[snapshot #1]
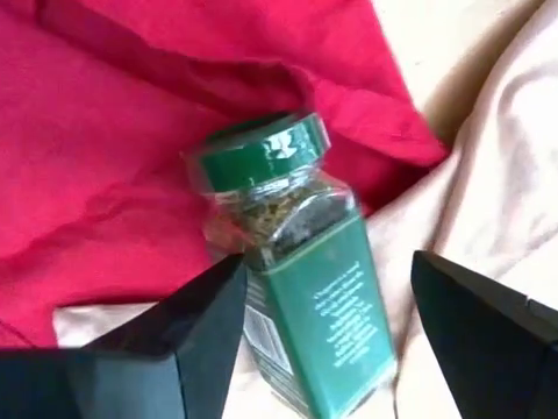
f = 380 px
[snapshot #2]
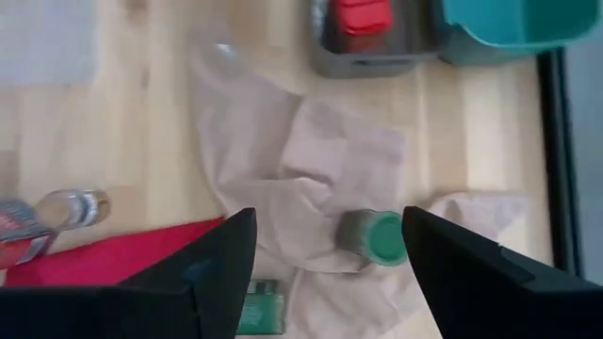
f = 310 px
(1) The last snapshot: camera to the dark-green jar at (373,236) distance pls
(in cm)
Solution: 25.3 cm.
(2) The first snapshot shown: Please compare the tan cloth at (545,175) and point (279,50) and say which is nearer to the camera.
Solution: Point (279,50).
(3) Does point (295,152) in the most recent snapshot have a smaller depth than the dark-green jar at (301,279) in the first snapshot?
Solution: No.
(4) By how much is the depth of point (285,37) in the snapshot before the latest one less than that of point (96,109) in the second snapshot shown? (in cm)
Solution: 22.7 cm.
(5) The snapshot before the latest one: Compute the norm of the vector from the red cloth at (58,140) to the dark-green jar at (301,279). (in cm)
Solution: 8.5 cm.
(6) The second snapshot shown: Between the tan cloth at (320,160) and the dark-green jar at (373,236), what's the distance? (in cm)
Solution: 11.9 cm.
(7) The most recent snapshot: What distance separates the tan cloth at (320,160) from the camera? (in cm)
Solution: 34.5 cm.
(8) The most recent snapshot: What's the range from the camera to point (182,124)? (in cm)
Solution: 35.7 cm.
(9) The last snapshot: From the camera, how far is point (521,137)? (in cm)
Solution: 38.0 cm.
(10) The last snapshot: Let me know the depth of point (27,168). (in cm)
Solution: 34.4 cm.
